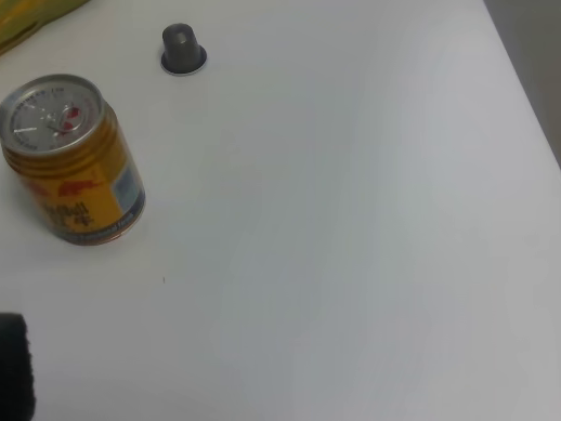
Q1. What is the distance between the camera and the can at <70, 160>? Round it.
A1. 0.36 m

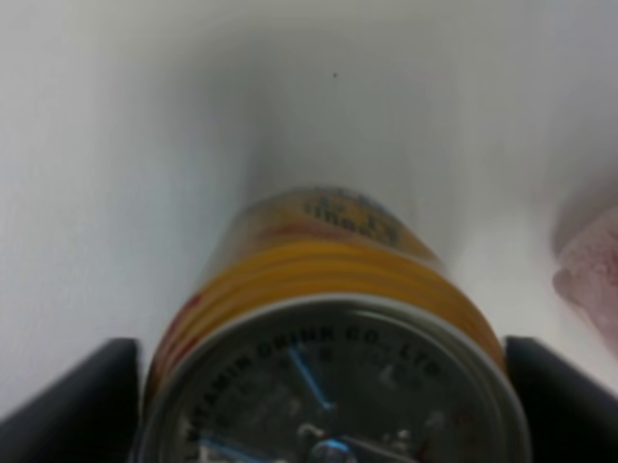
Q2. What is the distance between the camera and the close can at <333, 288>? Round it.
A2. 0.09 m

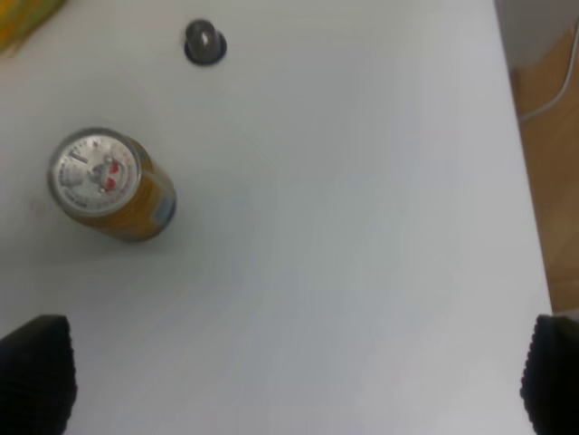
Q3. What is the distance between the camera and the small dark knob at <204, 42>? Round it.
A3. 0.45 m

